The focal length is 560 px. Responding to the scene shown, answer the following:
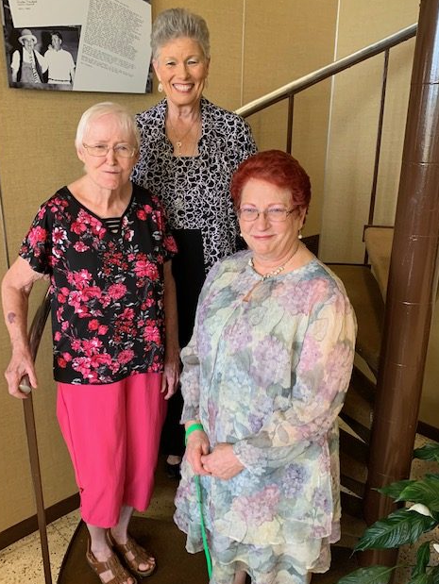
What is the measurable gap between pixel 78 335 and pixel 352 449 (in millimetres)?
1127

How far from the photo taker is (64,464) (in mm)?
2468

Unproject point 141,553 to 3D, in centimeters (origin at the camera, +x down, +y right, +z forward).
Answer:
(93, -28, 198)

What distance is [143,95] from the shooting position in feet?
7.87

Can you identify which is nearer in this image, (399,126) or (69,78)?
(69,78)

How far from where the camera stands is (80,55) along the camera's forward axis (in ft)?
6.90

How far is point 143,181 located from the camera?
6.14ft

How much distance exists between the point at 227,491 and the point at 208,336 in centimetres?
42

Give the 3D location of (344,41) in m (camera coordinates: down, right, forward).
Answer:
(-1.55, 0.77, 3.47)

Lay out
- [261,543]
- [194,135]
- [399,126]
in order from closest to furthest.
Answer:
[261,543], [194,135], [399,126]

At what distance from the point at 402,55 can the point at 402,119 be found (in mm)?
349

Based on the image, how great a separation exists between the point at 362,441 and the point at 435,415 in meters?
1.06

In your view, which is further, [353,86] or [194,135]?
[353,86]

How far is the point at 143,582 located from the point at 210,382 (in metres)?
0.89

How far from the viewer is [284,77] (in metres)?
3.18

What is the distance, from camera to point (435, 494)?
1401 millimetres

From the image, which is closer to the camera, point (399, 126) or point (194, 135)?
point (194, 135)

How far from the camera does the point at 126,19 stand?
2222mm

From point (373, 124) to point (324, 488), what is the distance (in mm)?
2591

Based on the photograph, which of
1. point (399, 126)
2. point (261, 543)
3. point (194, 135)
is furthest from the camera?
point (399, 126)

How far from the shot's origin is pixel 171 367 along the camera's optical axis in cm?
183

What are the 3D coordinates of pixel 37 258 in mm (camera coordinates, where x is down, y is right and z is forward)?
(-90, -499, 1528)

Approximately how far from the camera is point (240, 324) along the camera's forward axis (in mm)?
1424
